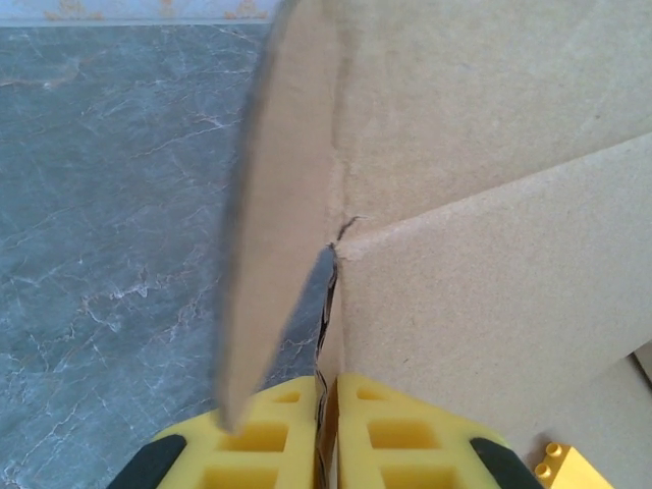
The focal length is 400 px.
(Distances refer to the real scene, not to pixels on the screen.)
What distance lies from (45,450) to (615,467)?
357mm

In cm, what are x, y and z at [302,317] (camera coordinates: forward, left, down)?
(26.7, 1.3, 4.8)

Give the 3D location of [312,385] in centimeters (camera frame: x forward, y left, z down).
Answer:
(8.3, 0.2, 2.9)

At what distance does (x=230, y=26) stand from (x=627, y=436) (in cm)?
44.8

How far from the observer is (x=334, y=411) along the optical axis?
81 mm

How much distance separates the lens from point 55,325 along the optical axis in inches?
8.90

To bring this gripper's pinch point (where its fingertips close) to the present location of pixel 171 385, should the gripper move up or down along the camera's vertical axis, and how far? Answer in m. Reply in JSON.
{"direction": "down", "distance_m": 0.046}

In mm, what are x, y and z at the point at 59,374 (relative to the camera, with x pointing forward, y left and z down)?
(218, 144, 71)

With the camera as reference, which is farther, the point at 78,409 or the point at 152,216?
the point at 152,216

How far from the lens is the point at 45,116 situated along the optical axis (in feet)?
0.887

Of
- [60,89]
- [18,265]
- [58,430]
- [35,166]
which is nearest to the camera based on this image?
[58,430]

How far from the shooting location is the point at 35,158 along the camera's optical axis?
0.846 feet

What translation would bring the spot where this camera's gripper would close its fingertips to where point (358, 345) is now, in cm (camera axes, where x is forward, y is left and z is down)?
(0.5, -0.8, -1.0)

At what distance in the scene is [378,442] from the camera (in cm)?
7.0

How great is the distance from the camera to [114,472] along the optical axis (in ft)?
0.684

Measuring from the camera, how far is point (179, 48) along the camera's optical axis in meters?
0.322

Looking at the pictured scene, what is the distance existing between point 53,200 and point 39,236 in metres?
0.026

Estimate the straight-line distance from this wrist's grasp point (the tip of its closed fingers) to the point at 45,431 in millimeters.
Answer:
194

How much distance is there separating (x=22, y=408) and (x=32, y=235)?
0.098 m

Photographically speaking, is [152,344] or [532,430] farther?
[532,430]

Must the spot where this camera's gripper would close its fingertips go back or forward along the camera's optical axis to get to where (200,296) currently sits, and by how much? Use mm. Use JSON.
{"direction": "forward", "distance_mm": 160}

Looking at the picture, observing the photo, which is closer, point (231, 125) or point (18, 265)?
point (18, 265)

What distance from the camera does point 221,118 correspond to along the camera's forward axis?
0.308 metres

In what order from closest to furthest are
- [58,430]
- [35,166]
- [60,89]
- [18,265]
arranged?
[58,430] → [18,265] → [35,166] → [60,89]

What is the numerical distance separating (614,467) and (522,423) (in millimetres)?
109

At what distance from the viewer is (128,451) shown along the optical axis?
0.701ft

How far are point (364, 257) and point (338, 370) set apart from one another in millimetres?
27
